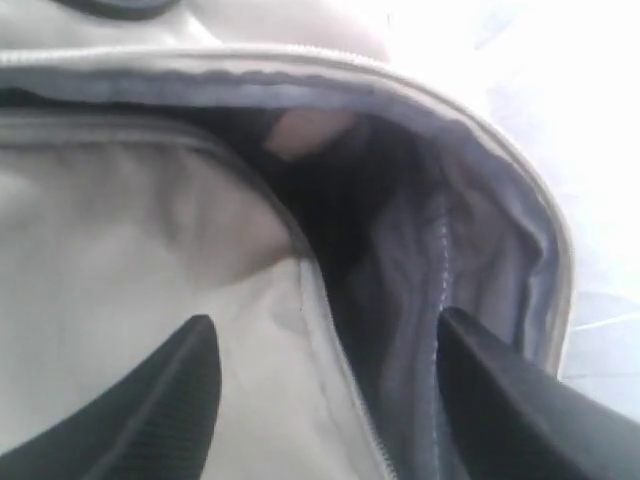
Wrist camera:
Input: How much distance separates the camera from the spot at pixel (476, 403)? I need it in centimetres. Round it. Don't use digits.
Output: ten centimetres
Input: How much distance separates the camera from the spot at pixel (198, 412)? I need it in centimetres. Round it. Don't use digits.
Output: ten centimetres
Input: How much distance separates the camera from the spot at pixel (443, 350)? I need it in centimetres. Round it. Don't use digits.
Output: eleven centimetres
Input: How much distance separates the camera from the spot at pixel (170, 450)? I need it in centimetres. Round it. Don't use digits.
Output: nine centimetres
Input: How much distance separates the camera from the spot at pixel (127, 447)? I need it in centimetres. Round it. Don't use digits.
Output: seven centimetres
Input: How much distance separates the camera from the spot at pixel (512, 369)? I need it in centimetres. Round it. Don't use digits.
Output: nine centimetres
